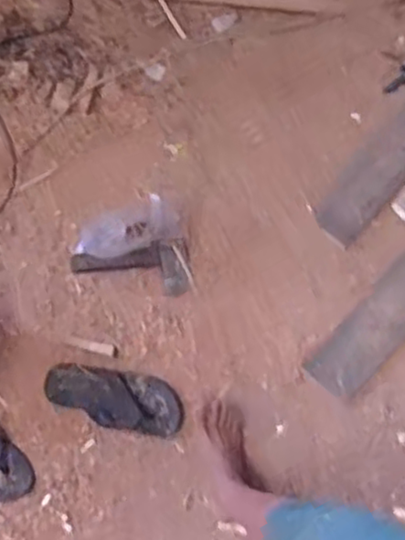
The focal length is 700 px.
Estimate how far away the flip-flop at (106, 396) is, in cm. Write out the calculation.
Edge pixels: (44, 387), (184, 411)
Actual size ≈ 28.8 cm
Size in pixels = sqrt((184 - 44)^2 + (411 - 387)^2) = 142 px
Depth = focal length * actual size / size in pixels = 700 * 28.8 / 142 = 142.0 cm
